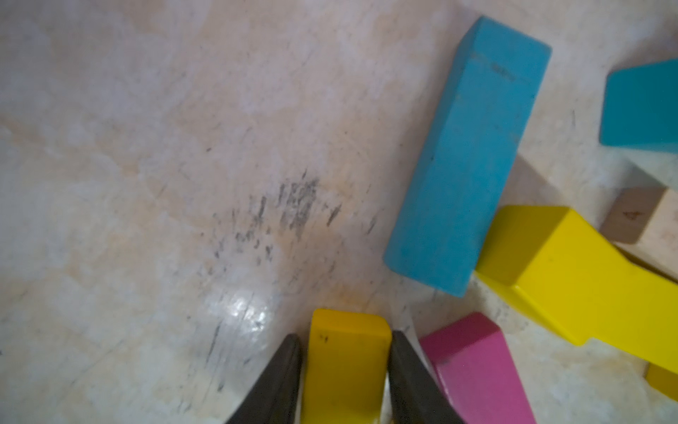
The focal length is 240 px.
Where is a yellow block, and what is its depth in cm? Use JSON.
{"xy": [349, 339], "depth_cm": 8.5}
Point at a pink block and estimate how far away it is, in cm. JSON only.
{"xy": [467, 352], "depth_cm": 8.7}
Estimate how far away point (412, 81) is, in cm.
9.5
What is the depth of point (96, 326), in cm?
9.3
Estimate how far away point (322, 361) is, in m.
0.085
